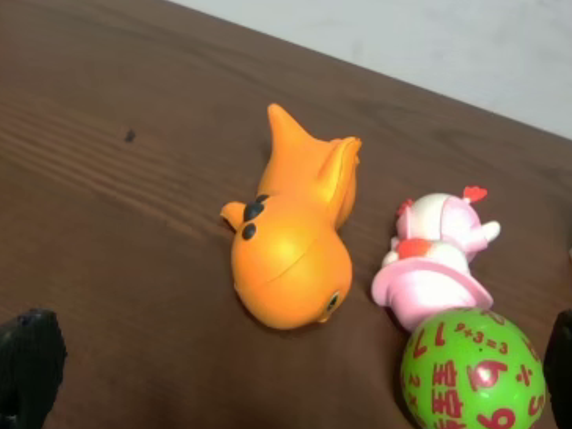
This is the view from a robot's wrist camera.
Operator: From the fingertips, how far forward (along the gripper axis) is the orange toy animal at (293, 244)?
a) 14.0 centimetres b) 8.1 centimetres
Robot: a) 14.0 centimetres
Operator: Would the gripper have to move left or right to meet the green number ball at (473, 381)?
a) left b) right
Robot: b) right
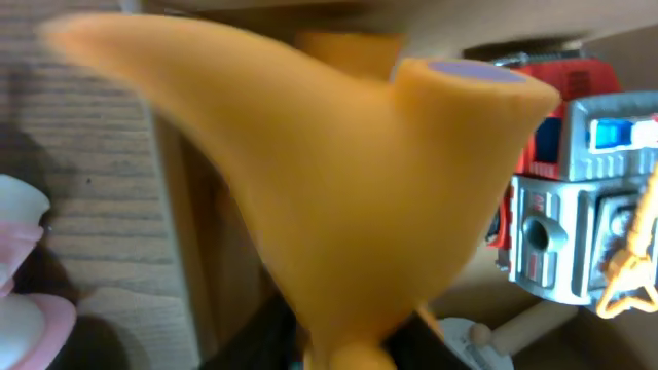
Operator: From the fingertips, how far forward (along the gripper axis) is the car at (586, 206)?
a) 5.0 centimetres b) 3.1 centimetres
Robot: b) 3.1 centimetres
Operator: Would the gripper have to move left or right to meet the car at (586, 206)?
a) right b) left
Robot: a) right
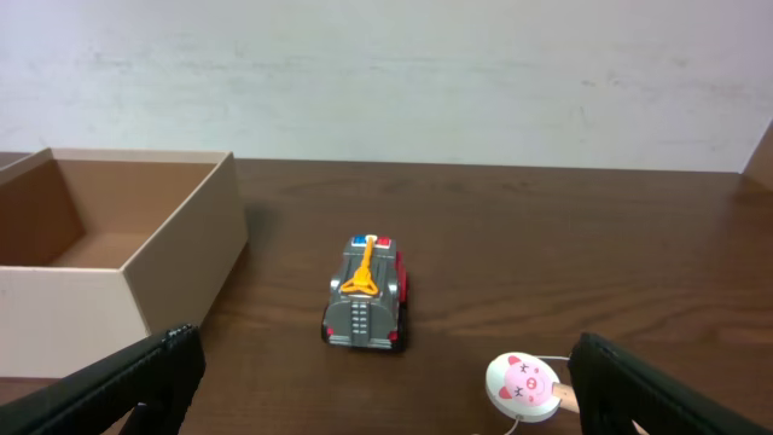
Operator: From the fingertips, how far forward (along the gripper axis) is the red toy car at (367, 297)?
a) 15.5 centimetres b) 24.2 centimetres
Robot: a) 15.5 centimetres
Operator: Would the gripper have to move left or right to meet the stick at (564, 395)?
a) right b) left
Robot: a) right
